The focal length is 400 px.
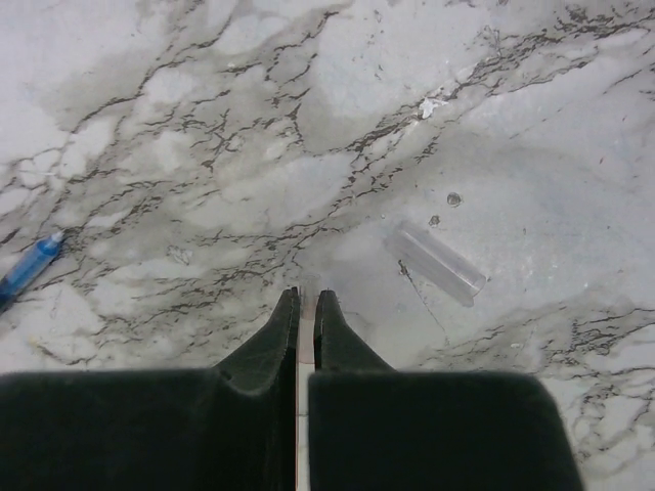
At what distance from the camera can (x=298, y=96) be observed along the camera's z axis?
161 millimetres

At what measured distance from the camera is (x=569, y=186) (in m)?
0.156

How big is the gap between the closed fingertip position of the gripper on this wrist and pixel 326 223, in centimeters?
3.7

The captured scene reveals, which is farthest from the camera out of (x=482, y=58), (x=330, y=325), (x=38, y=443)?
(x=482, y=58)

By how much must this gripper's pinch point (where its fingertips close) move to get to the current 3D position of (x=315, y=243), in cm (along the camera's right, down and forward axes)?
(-0.1, -2.1, 2.3)

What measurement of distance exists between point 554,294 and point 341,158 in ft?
0.343

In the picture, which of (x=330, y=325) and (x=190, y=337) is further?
(x=190, y=337)

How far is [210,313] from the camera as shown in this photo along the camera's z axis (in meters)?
0.184

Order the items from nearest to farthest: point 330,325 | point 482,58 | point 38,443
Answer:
point 38,443 < point 330,325 < point 482,58

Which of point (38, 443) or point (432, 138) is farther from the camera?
point (432, 138)

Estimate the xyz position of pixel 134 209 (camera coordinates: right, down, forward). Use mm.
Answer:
(-87, -18, 178)

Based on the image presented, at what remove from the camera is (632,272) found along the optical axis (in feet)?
0.524

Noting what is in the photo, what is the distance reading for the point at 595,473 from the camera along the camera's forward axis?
17.9cm

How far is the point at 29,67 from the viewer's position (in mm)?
171

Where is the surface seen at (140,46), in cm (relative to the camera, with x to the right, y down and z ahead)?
(-7.8, -8.3, 16.4)

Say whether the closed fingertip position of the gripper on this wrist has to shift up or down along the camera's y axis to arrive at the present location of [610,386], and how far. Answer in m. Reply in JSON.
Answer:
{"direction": "down", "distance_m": 0.040}

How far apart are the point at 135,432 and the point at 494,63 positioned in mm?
166

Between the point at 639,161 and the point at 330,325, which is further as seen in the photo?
the point at 639,161

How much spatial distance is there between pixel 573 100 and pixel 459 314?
0.094 m

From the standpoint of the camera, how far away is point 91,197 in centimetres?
17.9

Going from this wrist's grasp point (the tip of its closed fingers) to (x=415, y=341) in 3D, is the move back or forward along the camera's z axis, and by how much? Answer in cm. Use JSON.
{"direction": "forward", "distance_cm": 2.7}

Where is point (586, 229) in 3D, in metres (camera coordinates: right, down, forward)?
(0.102, -0.008, 0.159)

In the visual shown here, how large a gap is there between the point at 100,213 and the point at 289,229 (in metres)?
0.087

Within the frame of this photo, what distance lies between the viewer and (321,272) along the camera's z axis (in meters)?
0.174

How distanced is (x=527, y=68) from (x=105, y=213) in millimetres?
186

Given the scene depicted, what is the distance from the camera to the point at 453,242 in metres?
0.165
